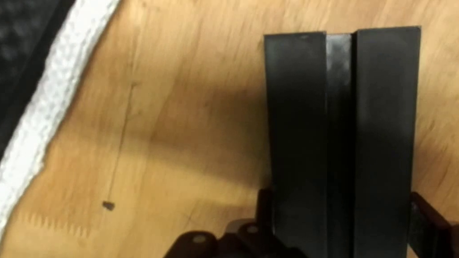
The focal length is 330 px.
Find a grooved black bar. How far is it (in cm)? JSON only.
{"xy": [387, 48], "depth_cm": 13.1}
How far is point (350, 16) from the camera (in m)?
0.15
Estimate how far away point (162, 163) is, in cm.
16.2
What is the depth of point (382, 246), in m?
0.16
